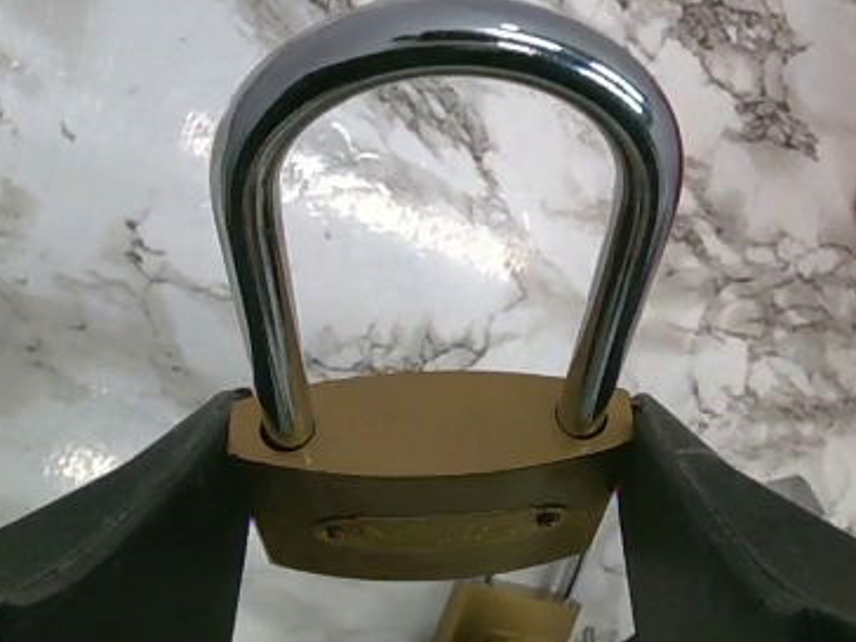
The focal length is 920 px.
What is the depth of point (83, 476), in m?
0.290
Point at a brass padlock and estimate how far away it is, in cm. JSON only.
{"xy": [408, 476], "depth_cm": 12.6}
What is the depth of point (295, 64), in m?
0.081
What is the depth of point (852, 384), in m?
0.525
